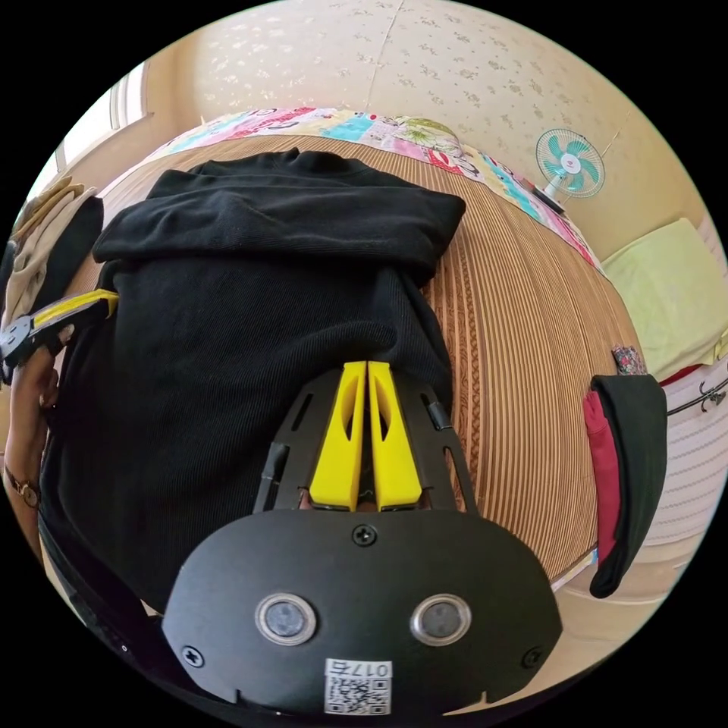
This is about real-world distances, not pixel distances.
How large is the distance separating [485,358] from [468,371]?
0.114 ft

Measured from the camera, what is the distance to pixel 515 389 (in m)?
0.216

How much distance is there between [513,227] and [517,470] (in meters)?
0.577

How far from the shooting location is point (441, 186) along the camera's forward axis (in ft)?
1.276

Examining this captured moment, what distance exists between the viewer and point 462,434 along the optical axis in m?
0.181

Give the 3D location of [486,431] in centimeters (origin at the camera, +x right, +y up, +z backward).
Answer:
(12.4, -6.1, -18.9)

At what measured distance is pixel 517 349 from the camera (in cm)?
24.0

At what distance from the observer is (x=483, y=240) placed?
1.056 feet

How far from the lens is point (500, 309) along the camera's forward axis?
0.844 ft

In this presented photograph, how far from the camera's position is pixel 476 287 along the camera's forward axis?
259 millimetres

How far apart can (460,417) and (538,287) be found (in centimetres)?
34.9

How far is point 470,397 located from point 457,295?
0.130m

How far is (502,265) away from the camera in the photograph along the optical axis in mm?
303

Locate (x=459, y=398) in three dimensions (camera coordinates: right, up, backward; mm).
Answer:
(94, -27, -195)

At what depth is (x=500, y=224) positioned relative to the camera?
14.90 inches

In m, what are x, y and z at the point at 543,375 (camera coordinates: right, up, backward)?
(0.254, -0.007, -0.238)
